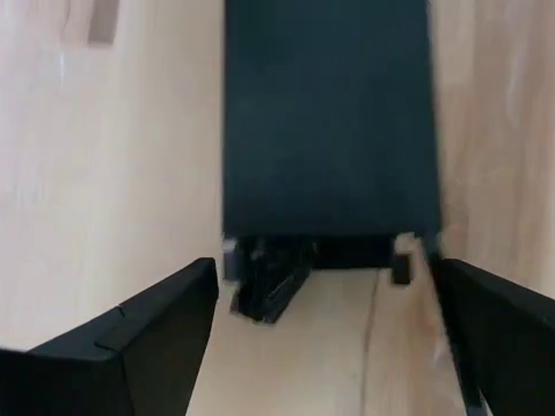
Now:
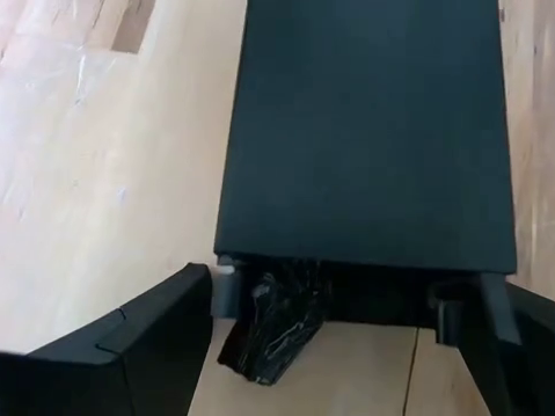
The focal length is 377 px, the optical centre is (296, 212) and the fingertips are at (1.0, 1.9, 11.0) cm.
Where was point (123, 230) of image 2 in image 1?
[127, 209]
